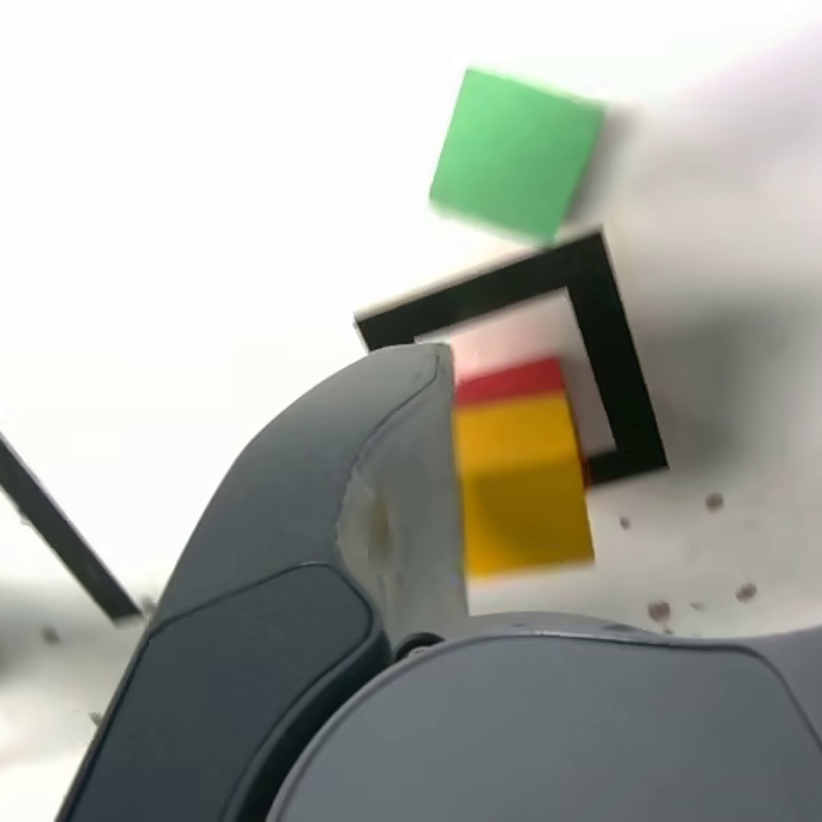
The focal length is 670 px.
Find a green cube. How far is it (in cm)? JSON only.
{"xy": [514, 151], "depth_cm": 18.8}
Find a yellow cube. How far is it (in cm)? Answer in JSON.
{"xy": [524, 480], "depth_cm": 19.9}
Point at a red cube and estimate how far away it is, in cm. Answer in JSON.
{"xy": [507, 381], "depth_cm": 24.8}
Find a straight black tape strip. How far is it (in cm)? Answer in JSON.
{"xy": [33, 499], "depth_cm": 30.9}
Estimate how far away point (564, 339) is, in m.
0.26
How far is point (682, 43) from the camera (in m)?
0.21
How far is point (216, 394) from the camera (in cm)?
27.6
